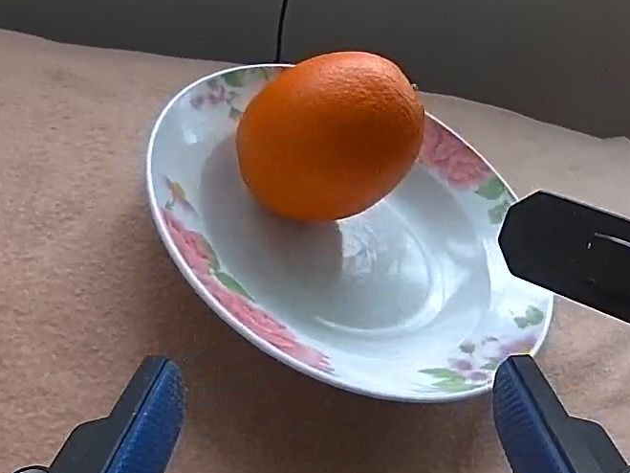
Would someone who claims the white floral plate near (446, 333) lies right of the image centre be mistaken?
no
Looking at a transparency of this image from its reverse side, is the white floral plate near (446, 333) to the right or left?
left
